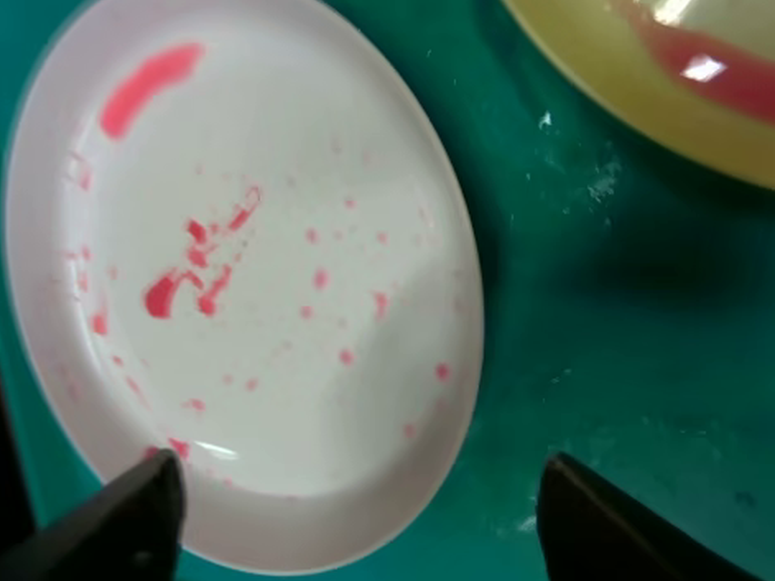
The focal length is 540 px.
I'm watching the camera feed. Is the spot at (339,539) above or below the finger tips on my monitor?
below
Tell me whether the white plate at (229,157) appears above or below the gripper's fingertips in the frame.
above
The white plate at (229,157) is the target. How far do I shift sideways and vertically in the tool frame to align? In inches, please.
left 1.7 in, up 1.5 in
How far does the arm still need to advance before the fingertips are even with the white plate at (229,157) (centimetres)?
about 10.0 cm
